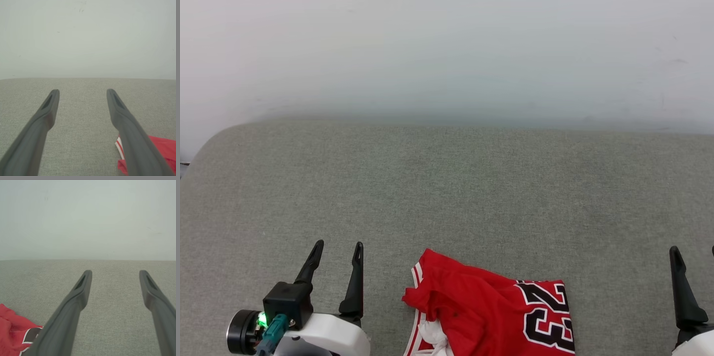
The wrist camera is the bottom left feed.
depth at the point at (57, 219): 65.6 cm
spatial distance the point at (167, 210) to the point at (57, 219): 53.4 cm
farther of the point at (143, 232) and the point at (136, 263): The point at (143, 232)
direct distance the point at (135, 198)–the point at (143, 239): 19.1 cm
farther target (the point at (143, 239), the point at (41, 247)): The point at (41, 247)
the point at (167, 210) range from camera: 46.2 cm
